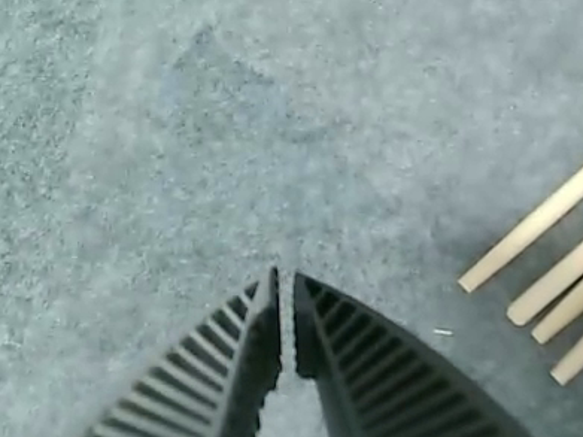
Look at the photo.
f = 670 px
What's the distance between the spot at pixel (516, 182) and the spot at pixel (349, 30)?
(A) 1.8 inches (B) 2.9 inches (C) 1.1 inches (D) 4.7 inches

B

How far does the camera sit from the spot at pixel (349, 30)?
(A) 16.3 inches (B) 8.3 inches

B

Say the depth of the spot at pixel (216, 166).
(A) 1.6 inches (B) 2.8 inches (C) 8.6 inches (D) 4.9 inches

C

How far is the spot at pixel (459, 193) from where the picture was taken?
(A) 10.8 inches (B) 16.3 inches (C) 24.5 inches (D) 7.2 inches

D

distance camera the spot at pixel (458, 382)
(A) 0.6 inches (B) 2.1 inches (C) 1.2 inches (D) 3.9 inches

D

Estimate how far from the lens the spot at pixel (516, 182) is.
(A) 7.0 inches (B) 14.4 inches

A

How far does the spot at pixel (372, 203) lie from the point of view of this shot?
(A) 10.7 inches (B) 7.6 inches (C) 5.4 inches (D) 3.8 inches

B

